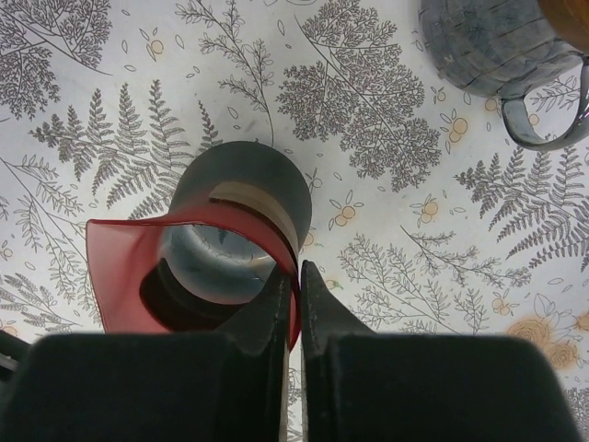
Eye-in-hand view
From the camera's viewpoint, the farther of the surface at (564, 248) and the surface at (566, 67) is the surface at (564, 248).
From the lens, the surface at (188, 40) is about 8.6 inches away.
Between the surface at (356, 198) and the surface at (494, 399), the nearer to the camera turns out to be the surface at (494, 399).
